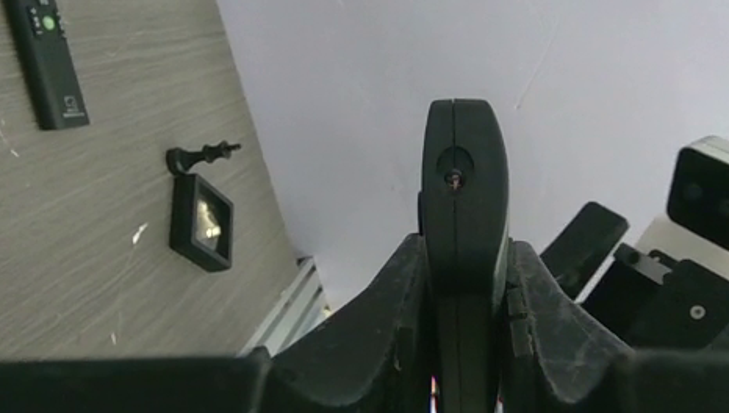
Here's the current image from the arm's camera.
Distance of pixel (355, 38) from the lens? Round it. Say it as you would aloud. Eighty centimetres.
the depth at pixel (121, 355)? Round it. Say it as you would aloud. Fifty-two centimetres.
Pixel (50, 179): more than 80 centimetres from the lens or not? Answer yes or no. No.
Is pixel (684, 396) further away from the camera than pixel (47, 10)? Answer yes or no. No.
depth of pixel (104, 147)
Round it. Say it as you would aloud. Fifty-five centimetres.
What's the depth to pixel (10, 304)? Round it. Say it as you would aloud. Forty-three centimetres.
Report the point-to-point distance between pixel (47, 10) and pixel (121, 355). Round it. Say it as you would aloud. Twenty-five centimetres.
